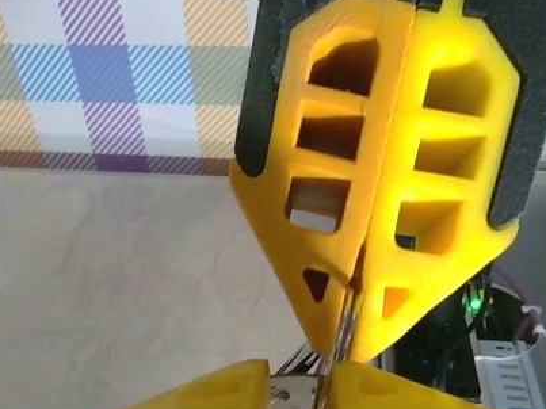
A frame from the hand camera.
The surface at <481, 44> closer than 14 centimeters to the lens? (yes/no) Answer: yes
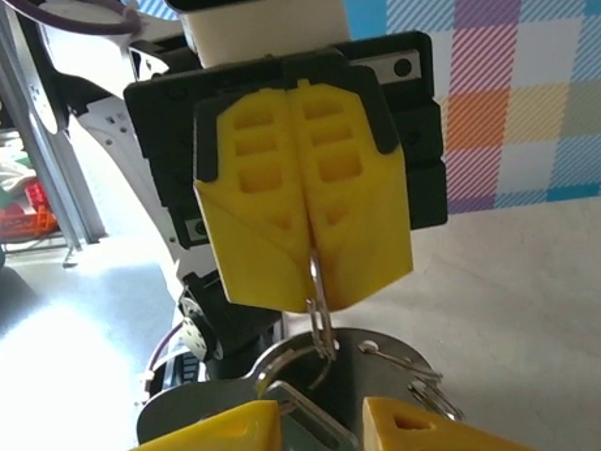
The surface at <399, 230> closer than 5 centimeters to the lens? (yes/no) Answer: no
